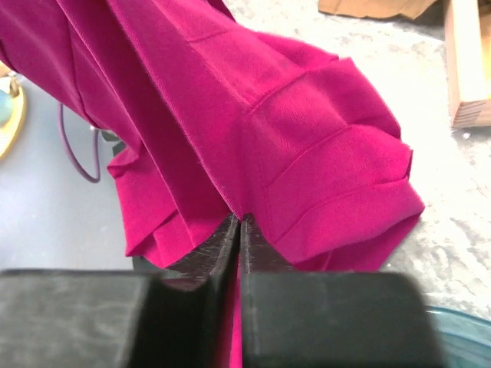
* **the teal plastic basket seen at (461, 350) horizontal side vs hand:** Right.
